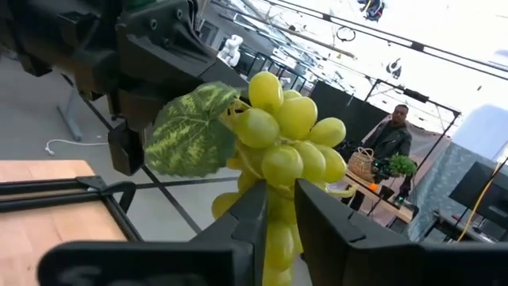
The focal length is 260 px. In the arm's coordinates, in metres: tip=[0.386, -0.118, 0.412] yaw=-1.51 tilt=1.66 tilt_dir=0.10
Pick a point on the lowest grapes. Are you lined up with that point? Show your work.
Lowest grapes: pixel (279, 226)
Where the gripper would land if lowered straight down: (279, 188)
Gap right in the image ≈ 0.008 m
Gap up in the image ≈ -0.001 m
Image right, in the arm's axes = (cos(yaw), sin(yaw)) = (cos(-1.51), sin(-1.51)) = (0.061, -0.998)
Image up, in the arm's axes = (-sin(yaw), cos(yaw)) = (0.998, 0.061)
Move = gap right × image right + gap up × image up = 0.008 × (0.061, -0.998) + (-0.001) × (0.998, 0.061) = (-0.001, -0.008) m
New position = tip + move = (0.386, -0.118) + (-0.001, -0.008) = (0.385, -0.126) m
Distance to move = √((-0.001)² + (-0.008)²) = 0.008 m
Lined up (within 0.02 m)? 0.008 < 0.02, so yes
